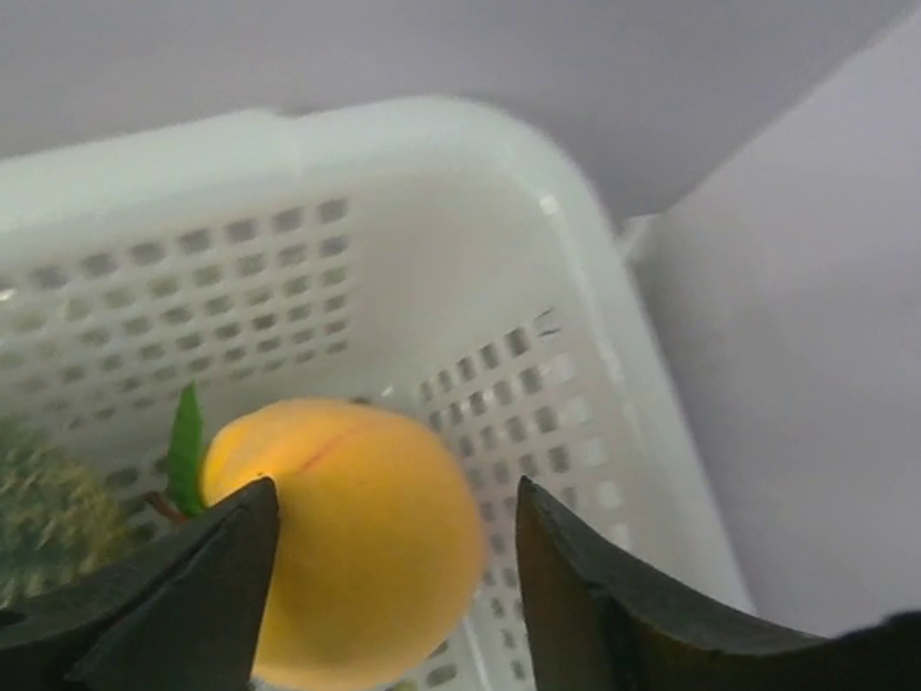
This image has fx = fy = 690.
**Question:** Looking at the image, how far left or right of the fingertips is the orange fruit?
**Answer:** left: 0.1 inches

**Question:** Guess how far the orange fruit is from the lens.
**Answer:** 5.9 inches

